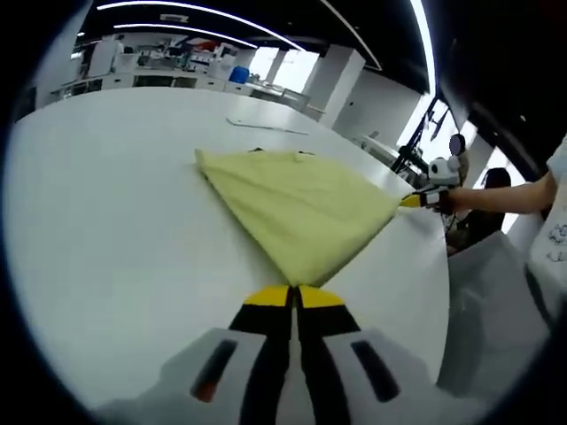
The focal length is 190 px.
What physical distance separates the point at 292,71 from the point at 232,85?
14.715ft

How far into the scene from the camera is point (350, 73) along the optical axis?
3.704 metres

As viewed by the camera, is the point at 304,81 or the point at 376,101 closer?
the point at 376,101

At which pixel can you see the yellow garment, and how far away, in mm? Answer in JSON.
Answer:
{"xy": [297, 208], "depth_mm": 217}

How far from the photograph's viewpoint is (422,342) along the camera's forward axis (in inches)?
4.97

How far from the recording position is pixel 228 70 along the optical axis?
1.889 m

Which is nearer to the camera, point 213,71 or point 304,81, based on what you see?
point 213,71

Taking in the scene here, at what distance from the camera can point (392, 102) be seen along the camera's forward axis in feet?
13.410

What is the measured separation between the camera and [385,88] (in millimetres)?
4090

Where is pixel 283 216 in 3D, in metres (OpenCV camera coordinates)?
(-0.008, 0.010, 0.195)

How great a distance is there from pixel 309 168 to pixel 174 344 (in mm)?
321

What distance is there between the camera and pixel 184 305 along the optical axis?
95mm

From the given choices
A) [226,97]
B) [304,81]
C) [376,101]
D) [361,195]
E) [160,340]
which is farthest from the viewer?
[304,81]

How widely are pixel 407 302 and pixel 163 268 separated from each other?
249 mm

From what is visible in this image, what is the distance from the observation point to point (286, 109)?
1.009 metres

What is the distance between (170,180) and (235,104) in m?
0.579

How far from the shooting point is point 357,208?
288 millimetres

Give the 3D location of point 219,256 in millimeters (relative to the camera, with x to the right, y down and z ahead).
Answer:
(-58, 39, 137)

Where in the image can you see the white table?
[97,212]
